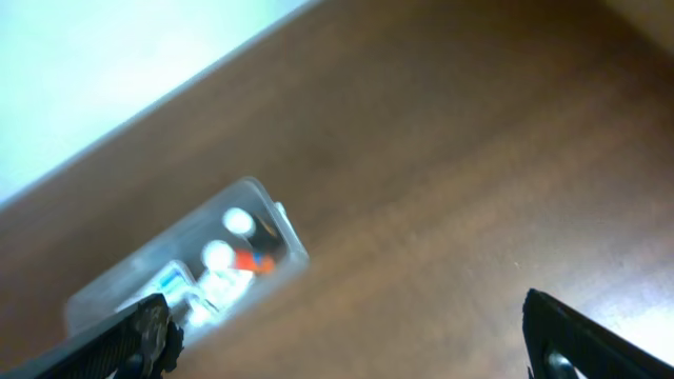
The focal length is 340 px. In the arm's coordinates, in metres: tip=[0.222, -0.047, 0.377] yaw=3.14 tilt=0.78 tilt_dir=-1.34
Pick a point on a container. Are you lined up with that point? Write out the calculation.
Container: at (209, 295)
Going straight down, the gripper lands at: (399, 305)
Error right in the image ≈ -0.263 m
Error up in the image ≈ 0.012 m
Image right, in the arm's axes = (cos(yaw), sin(yaw)) = (cos(3.14), sin(3.14)) = (-1.000, 0.002)
Image up, in the arm's axes = (-sin(yaw), cos(yaw)) = (-0.002, -1.000)
Move = error right × image right + error up × image up = -0.263 × (-1.000, 0.002) + 0.012 × (-0.002, -1.000) = (0.263, -0.013) m
New position = tip + move = (0.222, -0.047) + (0.263, -0.013) = (0.485, -0.060) m
Length of the move = √(0.263² + (-0.013)²) = 0.263 m
Lined up (within 0.02 m)? 0.263 ≥ 0.02, so no
